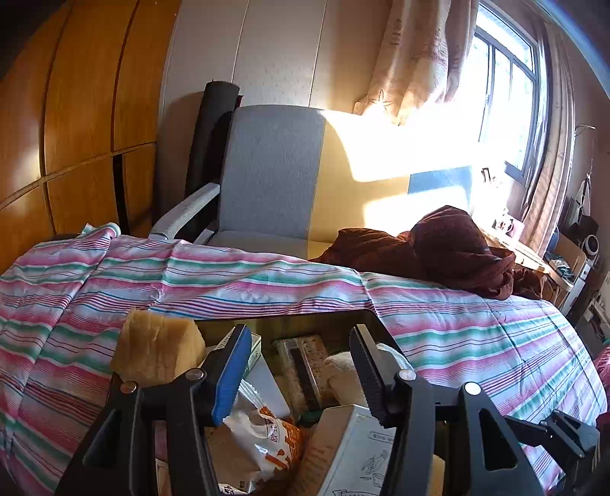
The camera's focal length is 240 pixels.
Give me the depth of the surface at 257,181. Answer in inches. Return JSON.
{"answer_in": 33.1}

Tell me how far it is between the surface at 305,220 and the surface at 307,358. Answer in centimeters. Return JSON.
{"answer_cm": 72.1}

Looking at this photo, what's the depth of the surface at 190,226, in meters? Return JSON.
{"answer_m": 0.935}

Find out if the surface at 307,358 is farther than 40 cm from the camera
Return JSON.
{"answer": false}

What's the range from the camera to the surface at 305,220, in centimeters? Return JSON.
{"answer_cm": 89.3}

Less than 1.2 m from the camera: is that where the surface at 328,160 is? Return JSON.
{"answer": true}

